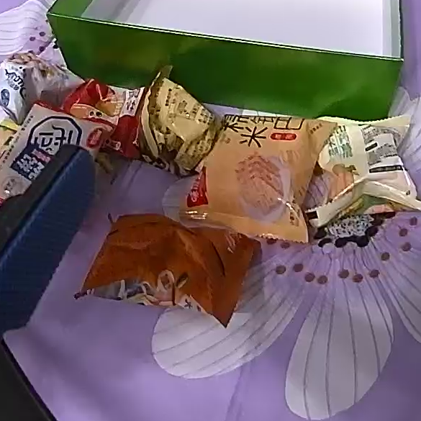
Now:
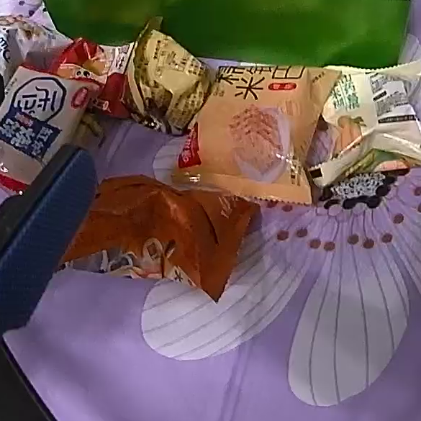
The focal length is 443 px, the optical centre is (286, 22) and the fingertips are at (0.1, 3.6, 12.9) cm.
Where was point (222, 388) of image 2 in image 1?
[226, 404]
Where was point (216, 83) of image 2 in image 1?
[222, 130]
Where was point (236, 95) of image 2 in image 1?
[241, 142]
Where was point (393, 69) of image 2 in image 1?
[383, 121]
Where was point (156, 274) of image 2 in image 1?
[167, 301]
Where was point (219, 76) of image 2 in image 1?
[225, 124]
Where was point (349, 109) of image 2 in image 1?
[343, 157]
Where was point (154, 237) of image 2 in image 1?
[168, 269]
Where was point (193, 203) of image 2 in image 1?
[204, 240]
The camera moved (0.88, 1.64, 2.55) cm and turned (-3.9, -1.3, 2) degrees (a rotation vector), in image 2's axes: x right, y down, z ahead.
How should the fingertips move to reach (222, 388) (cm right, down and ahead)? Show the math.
Match in image 1: (226, 404)
Lens distortion: too large to triangulate
Depth ≈ 15.2 cm
Right of the camera ≈ -3.0 cm
Down from the camera ≈ 17.1 cm
From the fingertips = (right, down, depth) - fingertips = (-3.0, 17.1, 15.2) - (0.1, 3.6, 12.9) = (-3.1, 13.5, 2.3) cm
Is that point where the fingertips would close? no
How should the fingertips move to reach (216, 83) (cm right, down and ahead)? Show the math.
Match in image 1: (222, 130)
Lens distortion: small
Without the rotation = (222, 130) rotated by (3.9, 1.3, -2) degrees = (236, 100)
Shift in x = 236 - 216 = 20 px
Pixels from centre = 236 - 286 = -50 px
Depth = (focal length · move right - pixels from centre · move ahead) / shift = (443 · 0.88 - (-50) · 2.55) / 20 = (389.84 - (-127.5)) / 20 = 517.34 / 20 = 25.9 cm
Right of the camera = (x - centre x) · depth / focal length = (216 - 286) · 25.9 / 443 = -4.1 cm
Down from the camera = (y - centre y) · depth / focal length = (83 - 22) · 25.9 / 443 = 3.6 cm
From the fingertips = (right, down, depth) - fingertips = (-4.1, 3.6, 25.9) - (0.1, 3.6, 12.9) = (-4.2, 0.0, 13.0) cm
Is that point where the fingertips would close? no
